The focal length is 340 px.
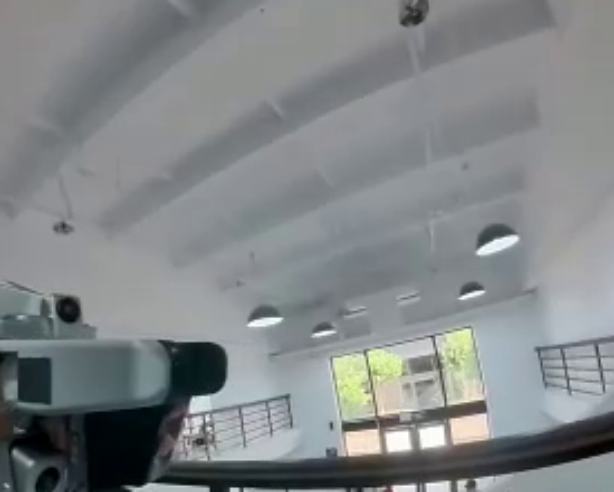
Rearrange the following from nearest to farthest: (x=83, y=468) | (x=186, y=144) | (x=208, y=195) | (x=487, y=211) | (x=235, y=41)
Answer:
(x=83, y=468) < (x=235, y=41) < (x=186, y=144) < (x=208, y=195) < (x=487, y=211)

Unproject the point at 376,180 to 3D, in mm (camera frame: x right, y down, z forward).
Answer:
(867, -823, 4517)

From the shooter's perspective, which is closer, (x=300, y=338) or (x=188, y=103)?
(x=188, y=103)

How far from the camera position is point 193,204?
4.206 m

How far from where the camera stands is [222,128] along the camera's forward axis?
3435mm

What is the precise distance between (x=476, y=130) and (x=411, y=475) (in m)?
4.264

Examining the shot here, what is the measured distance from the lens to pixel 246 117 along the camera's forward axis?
3.432 metres

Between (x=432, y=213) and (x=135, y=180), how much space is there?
414.6cm

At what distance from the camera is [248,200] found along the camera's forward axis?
4450mm

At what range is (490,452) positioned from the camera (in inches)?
27.20

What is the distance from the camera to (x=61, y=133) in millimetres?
2429

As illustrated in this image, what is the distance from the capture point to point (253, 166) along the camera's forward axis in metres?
4.005

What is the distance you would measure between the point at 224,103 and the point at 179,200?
4.622ft

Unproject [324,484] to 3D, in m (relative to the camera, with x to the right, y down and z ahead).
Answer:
(0.081, 0.581, 0.733)

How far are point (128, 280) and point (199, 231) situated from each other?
1.232 metres

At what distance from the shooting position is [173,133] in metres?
3.245

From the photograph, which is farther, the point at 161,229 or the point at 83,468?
the point at 161,229

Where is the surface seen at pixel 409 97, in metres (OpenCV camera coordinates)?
(1.082, -1.519, 3.640)

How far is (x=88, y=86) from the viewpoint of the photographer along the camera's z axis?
2276mm

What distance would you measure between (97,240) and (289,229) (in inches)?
106.13

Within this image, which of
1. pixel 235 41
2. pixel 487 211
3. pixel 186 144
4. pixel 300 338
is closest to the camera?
pixel 235 41

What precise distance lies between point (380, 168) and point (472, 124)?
3.879 feet

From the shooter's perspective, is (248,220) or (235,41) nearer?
(235,41)
